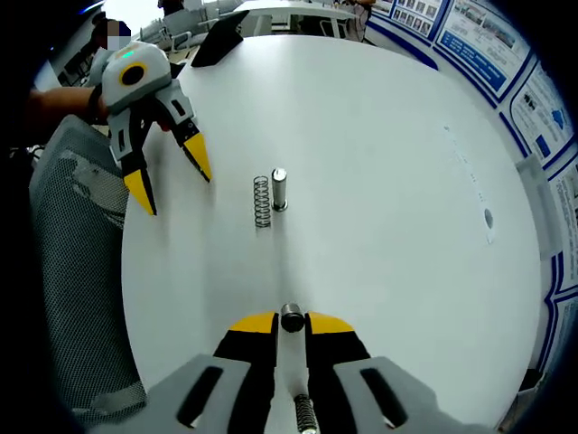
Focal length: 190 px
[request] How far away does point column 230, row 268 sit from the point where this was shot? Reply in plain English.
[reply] Close to 17.6 cm.
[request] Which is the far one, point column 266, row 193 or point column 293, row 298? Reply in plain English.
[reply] Probably point column 266, row 193.
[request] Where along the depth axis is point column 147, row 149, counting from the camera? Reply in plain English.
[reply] Roughly 22.1 cm.
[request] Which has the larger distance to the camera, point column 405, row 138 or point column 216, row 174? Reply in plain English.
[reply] Point column 405, row 138, I'd say.
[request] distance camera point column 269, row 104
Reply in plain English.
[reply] The depth is 25.2 cm.
